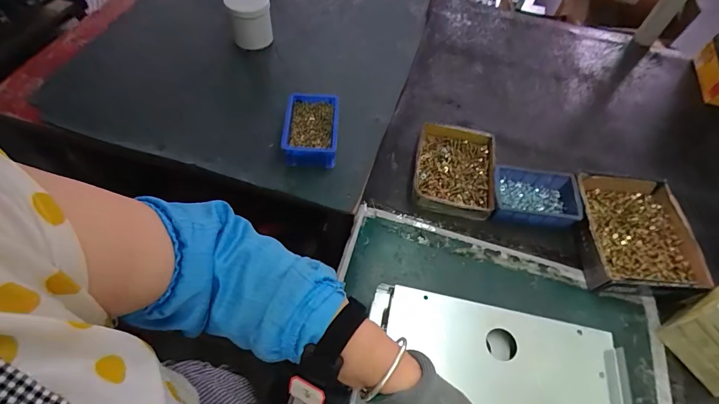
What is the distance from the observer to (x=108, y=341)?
22.4cm

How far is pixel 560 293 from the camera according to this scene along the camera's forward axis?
0.61 m

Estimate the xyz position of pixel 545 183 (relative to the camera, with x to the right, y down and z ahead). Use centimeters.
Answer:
(34.3, -3.5, 69.9)

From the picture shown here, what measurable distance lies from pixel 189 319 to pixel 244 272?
0.06m

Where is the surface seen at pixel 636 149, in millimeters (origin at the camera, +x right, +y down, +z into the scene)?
(568, -107, 776)

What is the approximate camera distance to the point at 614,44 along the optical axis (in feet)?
3.34

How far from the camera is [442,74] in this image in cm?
90.1

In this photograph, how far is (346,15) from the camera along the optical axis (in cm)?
91.4

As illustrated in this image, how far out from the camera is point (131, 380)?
229 mm

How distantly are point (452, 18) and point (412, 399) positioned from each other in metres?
1.02

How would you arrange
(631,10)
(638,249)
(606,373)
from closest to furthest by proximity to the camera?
1. (606,373)
2. (638,249)
3. (631,10)

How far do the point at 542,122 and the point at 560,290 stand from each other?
45.1cm

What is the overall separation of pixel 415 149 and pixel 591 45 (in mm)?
651

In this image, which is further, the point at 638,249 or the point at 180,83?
the point at 180,83

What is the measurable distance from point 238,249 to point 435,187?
0.44 meters

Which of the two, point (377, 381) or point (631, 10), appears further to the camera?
point (631, 10)

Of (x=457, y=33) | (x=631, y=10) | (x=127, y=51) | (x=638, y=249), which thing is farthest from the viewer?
(x=631, y=10)

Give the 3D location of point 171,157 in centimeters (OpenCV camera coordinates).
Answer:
(-34.4, -8.2, 69.2)

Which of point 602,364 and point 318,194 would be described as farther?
point 318,194

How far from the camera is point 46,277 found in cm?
20.7

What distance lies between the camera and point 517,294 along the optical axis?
603 mm

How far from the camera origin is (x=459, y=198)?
2.202 ft

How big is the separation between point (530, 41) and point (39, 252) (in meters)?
1.12
